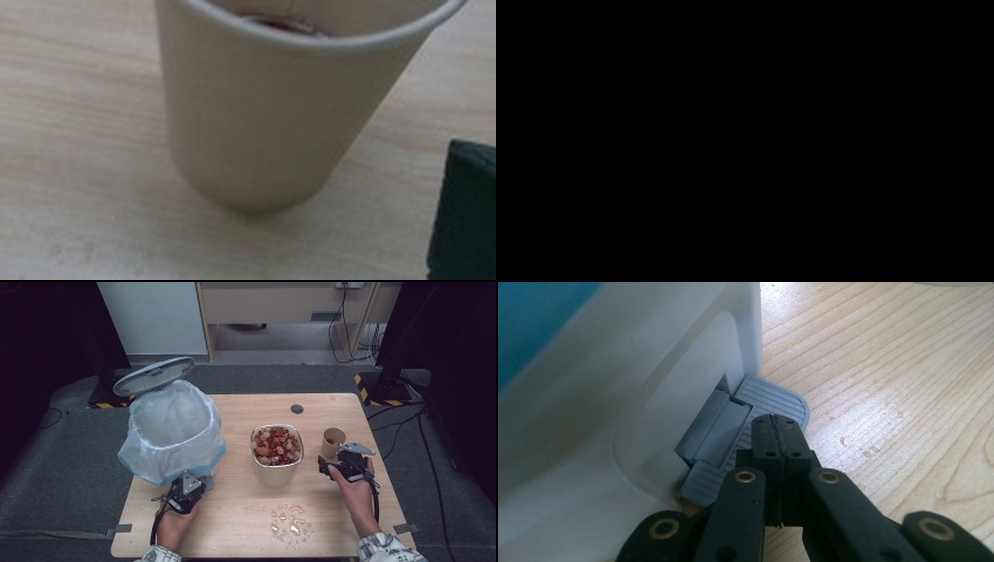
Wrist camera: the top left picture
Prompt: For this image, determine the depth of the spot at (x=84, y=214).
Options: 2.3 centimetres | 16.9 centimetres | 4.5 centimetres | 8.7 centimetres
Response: 16.9 centimetres

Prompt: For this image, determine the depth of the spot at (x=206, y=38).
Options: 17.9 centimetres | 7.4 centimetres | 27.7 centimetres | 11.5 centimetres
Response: 11.5 centimetres

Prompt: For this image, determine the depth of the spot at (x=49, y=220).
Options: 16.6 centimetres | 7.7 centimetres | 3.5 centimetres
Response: 16.6 centimetres

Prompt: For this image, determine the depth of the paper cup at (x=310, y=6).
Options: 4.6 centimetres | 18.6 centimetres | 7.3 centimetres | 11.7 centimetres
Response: 18.6 centimetres

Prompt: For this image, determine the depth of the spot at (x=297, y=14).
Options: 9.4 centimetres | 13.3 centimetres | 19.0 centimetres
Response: 19.0 centimetres

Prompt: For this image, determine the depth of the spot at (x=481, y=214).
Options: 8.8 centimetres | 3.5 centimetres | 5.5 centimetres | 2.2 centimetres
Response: 8.8 centimetres

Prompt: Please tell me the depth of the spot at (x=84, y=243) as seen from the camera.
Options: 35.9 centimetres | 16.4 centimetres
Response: 16.4 centimetres

